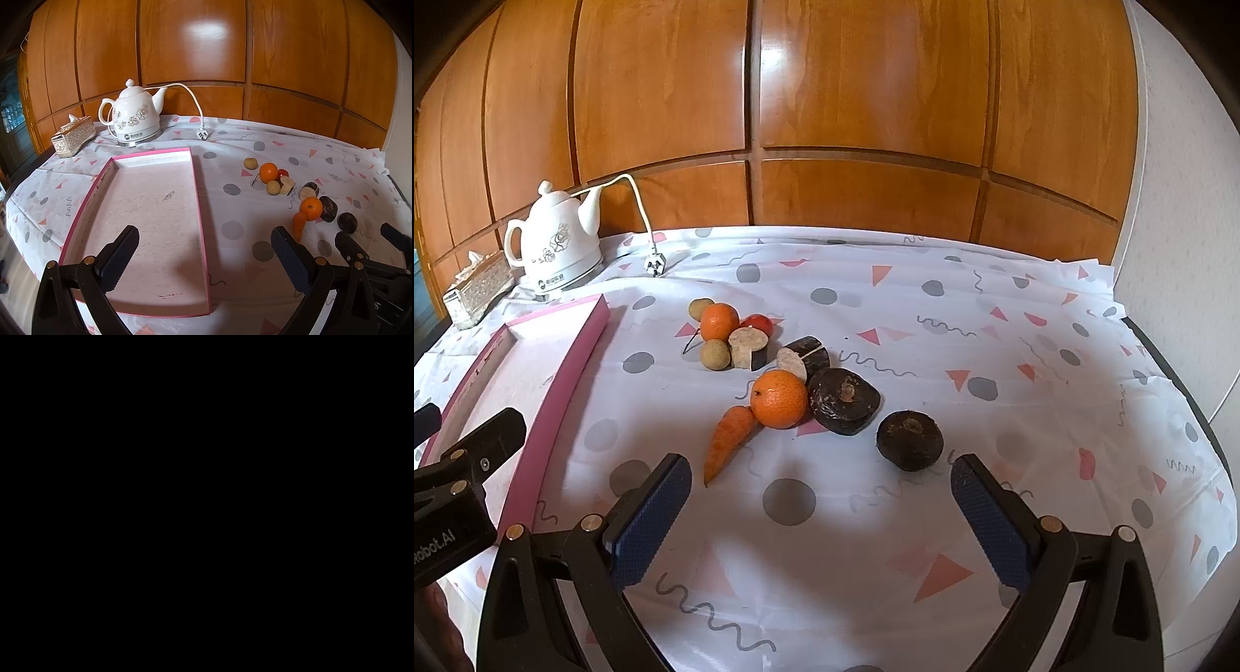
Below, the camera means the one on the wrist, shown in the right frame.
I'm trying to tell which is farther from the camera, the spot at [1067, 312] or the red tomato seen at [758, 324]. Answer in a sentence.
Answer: Between the spot at [1067, 312] and the red tomato seen at [758, 324], the greater distance from the camera belongs to the spot at [1067, 312].
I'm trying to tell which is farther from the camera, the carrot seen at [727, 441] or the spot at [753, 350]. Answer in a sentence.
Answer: Between the carrot seen at [727, 441] and the spot at [753, 350], the greater distance from the camera belongs to the spot at [753, 350].
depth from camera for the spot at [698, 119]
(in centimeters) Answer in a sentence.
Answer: The z-distance from the camera to the spot at [698, 119] is 38.0 cm.
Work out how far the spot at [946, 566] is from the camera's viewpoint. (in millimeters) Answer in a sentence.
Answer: Along the camera's viewing axis, the spot at [946, 566] is 135 mm out.
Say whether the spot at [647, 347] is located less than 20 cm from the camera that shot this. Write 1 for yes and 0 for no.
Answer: 0
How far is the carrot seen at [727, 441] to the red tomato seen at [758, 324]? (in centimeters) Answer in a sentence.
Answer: The segment joining the carrot seen at [727, 441] and the red tomato seen at [758, 324] has a length of 12.4 cm.
